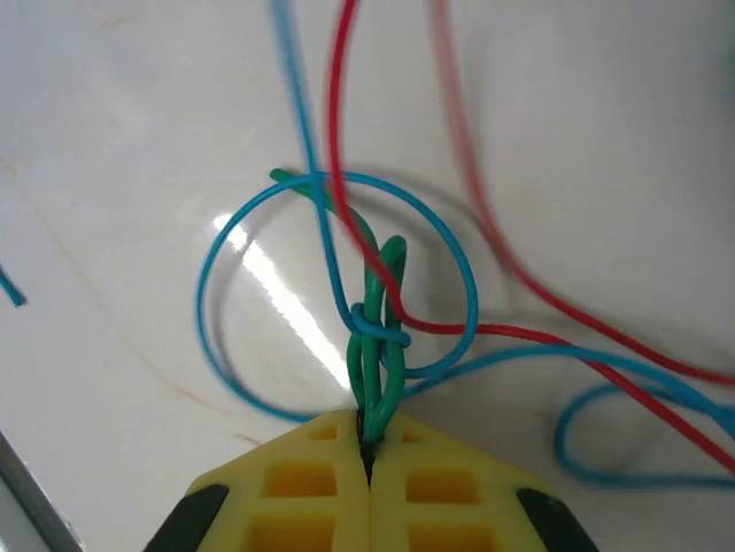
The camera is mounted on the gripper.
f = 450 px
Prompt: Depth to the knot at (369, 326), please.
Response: 8.2 cm

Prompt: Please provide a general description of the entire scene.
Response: A yellow gripper at the bottom of the view holds a folded green wire above a pale, glossy surface. A blue wire is looped around the green one, and red wires curve through the scene nearby. A short piece of blue wire is also visible at the left edge.

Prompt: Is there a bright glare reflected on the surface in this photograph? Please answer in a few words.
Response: Yes, a bright streak.

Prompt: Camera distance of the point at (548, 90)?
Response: 8.8 cm

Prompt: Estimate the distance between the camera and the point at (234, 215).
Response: 10.5 cm

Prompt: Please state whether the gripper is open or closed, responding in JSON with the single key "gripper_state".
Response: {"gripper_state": "closed"}

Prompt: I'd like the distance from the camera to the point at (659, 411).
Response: 8.8 cm

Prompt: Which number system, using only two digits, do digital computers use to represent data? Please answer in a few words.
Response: The binary system

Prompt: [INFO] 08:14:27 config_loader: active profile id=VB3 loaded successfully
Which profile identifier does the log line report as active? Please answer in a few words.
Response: VB3

